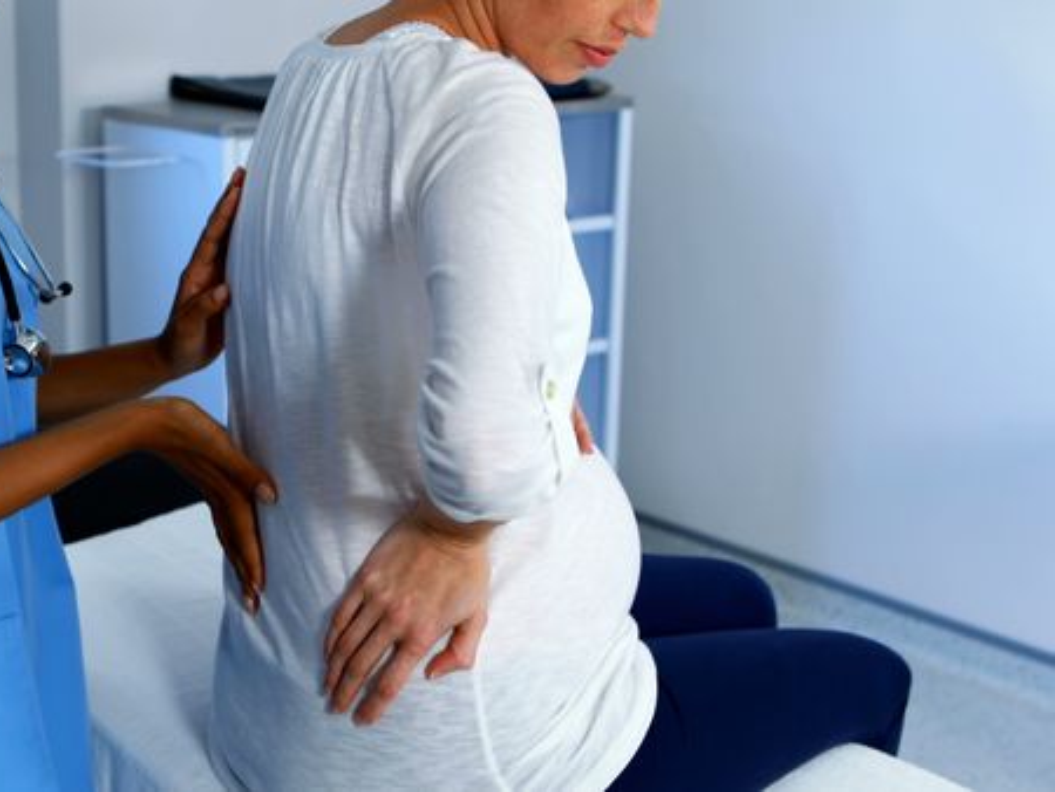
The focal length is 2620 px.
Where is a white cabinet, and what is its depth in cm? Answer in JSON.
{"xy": [221, 139], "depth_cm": 303.8}
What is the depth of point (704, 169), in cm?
346.4
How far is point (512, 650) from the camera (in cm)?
161.5
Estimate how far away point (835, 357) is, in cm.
331.2
